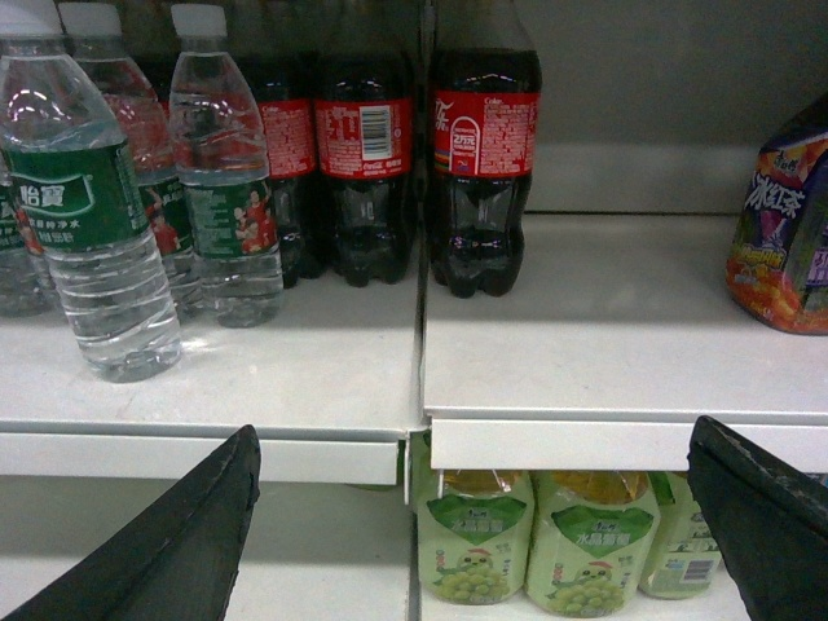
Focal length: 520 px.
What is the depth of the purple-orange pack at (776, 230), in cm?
38.3
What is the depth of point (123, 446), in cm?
31.2
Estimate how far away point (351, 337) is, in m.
0.400
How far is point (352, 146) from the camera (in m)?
0.398
